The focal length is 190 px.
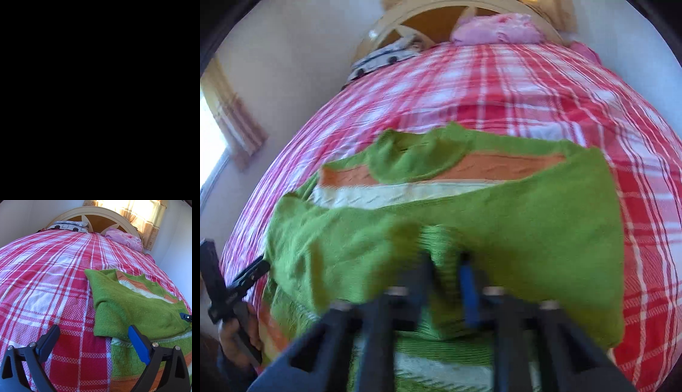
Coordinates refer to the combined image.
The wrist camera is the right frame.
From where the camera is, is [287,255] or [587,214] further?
[287,255]

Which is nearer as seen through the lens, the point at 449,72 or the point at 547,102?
the point at 547,102

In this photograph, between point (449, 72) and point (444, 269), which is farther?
point (449, 72)

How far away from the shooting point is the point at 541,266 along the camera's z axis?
0.097 meters

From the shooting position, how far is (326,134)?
0.403 m

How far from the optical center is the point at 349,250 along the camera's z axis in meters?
0.133

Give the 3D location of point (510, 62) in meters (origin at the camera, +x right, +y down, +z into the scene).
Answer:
(0.198, -0.421, 0.388)

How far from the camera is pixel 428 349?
87 mm

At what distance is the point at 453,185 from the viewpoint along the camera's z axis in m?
0.169

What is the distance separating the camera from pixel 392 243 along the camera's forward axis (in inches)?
4.92

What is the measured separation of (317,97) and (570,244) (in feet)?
7.622

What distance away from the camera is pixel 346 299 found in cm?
11.1

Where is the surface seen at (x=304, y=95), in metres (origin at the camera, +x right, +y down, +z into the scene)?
(-1.446, -1.167, 1.242)

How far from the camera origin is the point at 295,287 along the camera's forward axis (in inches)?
5.06

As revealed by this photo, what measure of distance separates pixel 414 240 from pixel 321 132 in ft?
1.785

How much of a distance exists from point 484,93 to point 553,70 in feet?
0.910

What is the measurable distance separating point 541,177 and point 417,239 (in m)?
0.110
